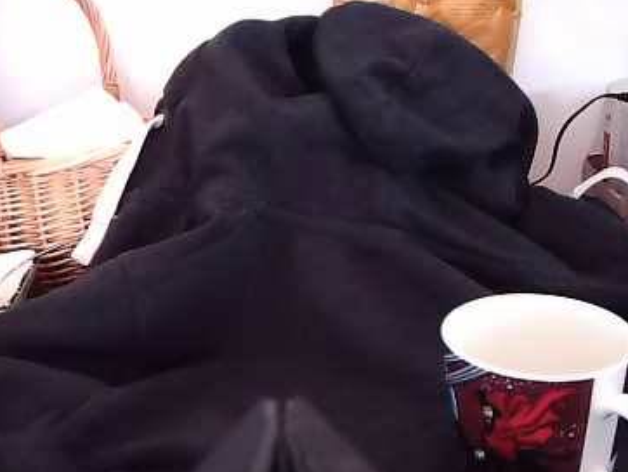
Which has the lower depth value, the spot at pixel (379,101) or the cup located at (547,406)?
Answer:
The cup located at (547,406) is closest.
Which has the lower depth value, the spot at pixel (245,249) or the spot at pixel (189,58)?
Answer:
The spot at pixel (245,249) is closest.
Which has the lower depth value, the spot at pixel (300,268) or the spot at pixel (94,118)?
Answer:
The spot at pixel (300,268) is closest.
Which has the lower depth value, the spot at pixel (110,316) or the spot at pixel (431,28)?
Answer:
The spot at pixel (110,316) is closest.
